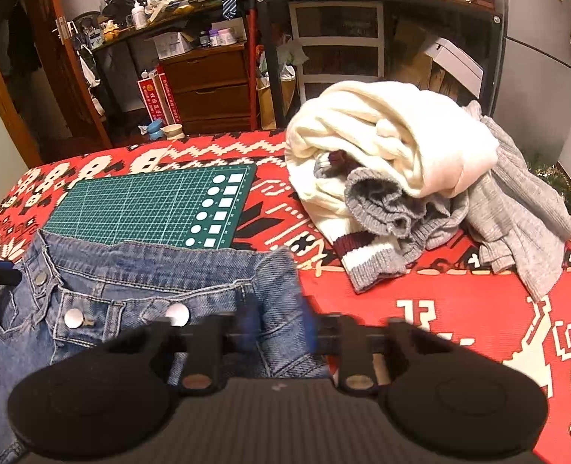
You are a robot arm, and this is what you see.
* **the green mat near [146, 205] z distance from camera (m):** 0.271
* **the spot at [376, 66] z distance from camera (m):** 1.175
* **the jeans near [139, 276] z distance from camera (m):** 0.187
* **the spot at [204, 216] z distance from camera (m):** 0.247
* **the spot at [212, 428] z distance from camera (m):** 0.040
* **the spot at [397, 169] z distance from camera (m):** 0.166
